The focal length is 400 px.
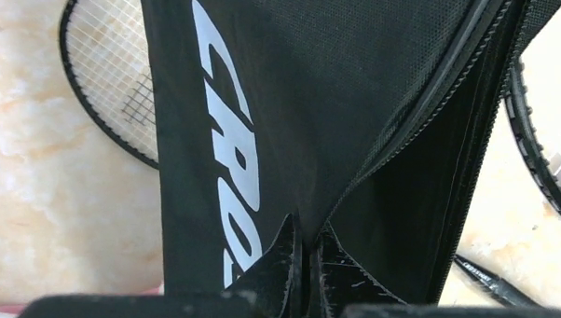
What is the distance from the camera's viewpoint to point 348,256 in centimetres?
10.0

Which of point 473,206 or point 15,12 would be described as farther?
point 473,206

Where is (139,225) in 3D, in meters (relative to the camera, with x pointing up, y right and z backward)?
(-0.062, -0.131, -0.383)

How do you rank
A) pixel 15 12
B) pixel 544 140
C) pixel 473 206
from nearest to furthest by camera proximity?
1. pixel 15 12
2. pixel 473 206
3. pixel 544 140

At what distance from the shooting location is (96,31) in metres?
0.412

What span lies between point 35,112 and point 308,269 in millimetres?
380

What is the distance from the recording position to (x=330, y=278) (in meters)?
0.086

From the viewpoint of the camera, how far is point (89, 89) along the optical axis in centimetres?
40.0

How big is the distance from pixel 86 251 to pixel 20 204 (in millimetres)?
71

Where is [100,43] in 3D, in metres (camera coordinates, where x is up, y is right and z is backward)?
(0.113, -0.176, -0.411)

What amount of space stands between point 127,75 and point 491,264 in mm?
437

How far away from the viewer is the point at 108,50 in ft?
1.347

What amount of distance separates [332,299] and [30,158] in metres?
0.388

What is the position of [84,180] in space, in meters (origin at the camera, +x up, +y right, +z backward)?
(-0.020, -0.181, -0.383)

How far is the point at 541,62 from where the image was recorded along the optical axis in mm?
496

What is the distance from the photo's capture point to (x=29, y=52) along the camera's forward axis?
1.306 feet

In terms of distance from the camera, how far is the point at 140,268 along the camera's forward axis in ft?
1.234

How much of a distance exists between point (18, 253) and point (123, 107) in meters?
0.158

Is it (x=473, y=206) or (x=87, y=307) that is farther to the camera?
(x=473, y=206)

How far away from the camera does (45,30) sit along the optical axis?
40.4 cm

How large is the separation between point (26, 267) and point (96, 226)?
6.5 centimetres

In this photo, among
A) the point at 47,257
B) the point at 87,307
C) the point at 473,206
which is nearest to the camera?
the point at 87,307
